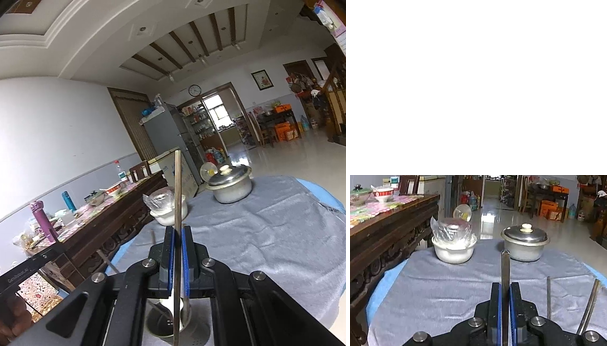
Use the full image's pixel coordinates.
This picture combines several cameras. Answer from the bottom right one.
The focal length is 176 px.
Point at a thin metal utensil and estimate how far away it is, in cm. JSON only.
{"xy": [505, 272], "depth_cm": 12.7}
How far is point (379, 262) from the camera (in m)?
0.480
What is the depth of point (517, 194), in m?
4.794
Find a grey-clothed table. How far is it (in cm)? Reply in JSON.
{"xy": [445, 289], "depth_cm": 51.0}
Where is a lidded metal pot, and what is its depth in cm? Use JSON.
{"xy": [525, 243], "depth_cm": 69.9}
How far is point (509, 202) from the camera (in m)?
5.108
